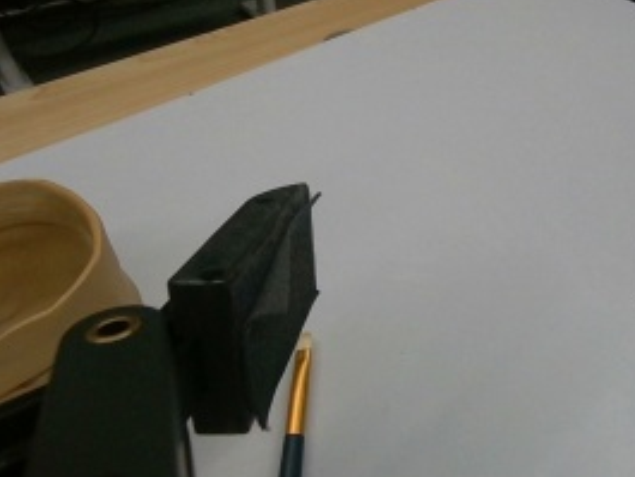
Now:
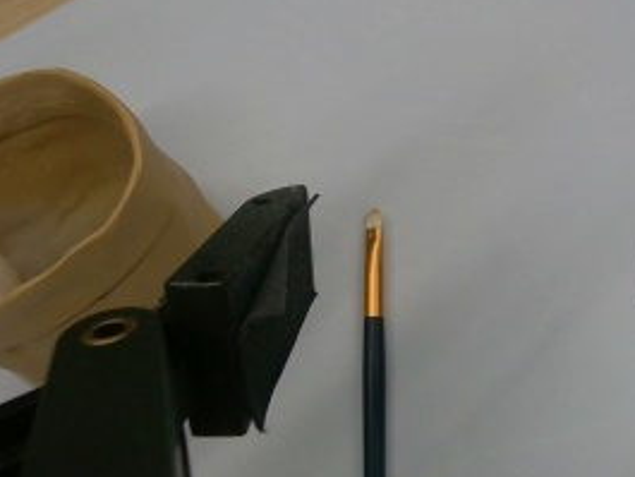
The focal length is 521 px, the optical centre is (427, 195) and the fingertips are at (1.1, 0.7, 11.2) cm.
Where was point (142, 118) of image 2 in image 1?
[106, 229]
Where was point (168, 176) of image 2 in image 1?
[119, 279]
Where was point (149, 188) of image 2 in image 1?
[101, 280]
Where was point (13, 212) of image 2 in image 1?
out of view
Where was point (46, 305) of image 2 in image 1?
out of view
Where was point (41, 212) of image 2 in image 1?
out of view
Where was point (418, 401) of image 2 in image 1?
out of view
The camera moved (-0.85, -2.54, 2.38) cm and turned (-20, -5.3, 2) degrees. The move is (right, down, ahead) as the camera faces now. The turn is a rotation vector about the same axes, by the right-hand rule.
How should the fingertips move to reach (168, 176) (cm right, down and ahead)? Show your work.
Same point in image 1: (119, 279)
Lens distortion: small
Corrected for the turn = (119, 279) rotated by (20, 5.3, -2) degrees = (180, 105)
Disparity in y = 105 - 176 = -71 px
Pixels from centre = 105 - 195 = -90 px
Depth = (focal length × move down - pixels from centre × move ahead) / disparity = (521 × (-2.54) - (-90) × 2.38) / (-71) = (-1323.34 - (-214.2)) / (-71) = -1109.14 / (-71) = 15.6 cm
Right of the camera = (x - centre x) × depth / focal length = (168 - 427) × 15.6 / 521 = -7.8 cm
Down from the camera = (y - centre y) × depth / focal length = (176 - 195) × 15.6 / 521 = -0.6 cm
Offset = (right, down, depth) - fingertips = (-7.8, -0.6, 15.6) - (1.1, 0.7, 11.2) = (-8.9, -1.3, 4.4) cm
Between the fingers? no
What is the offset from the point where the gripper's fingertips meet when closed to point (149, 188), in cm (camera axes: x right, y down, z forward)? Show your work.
Same point in image 1: (101, 280)
Lens distortion: small
Corrected for the turn = (101, 280) rotated by (20, 5.3, -2) degrees = (164, 107)
Disparity in y = 107 - 188 = -81 px
Pixels from centre = 107 - 195 = -88 px
Depth = (focal length × move down - pixels from centre × move ahead) / disparity = (521 × (-2.54) - (-88) × 2.38) / (-81) = (-1323.34 - (-209.44)) / (-81) = -1113.9 / (-81) = 13.8 cm
Right of the camera = (x - centre x) × depth / focal length = (149 - 427) × 13.8 / 521 = -7.4 cm
Down from the camera = (y - centre y) × depth / focal length = (188 - 195) × 13.8 / 521 = -0.2 cm
Offset = (right, down, depth) - fingertips = (-7.4, -0.2, 13.8) - (1.1, 0.7, 11.2) = (-8.5, -0.9, 2.6) cm
Between the fingers? no
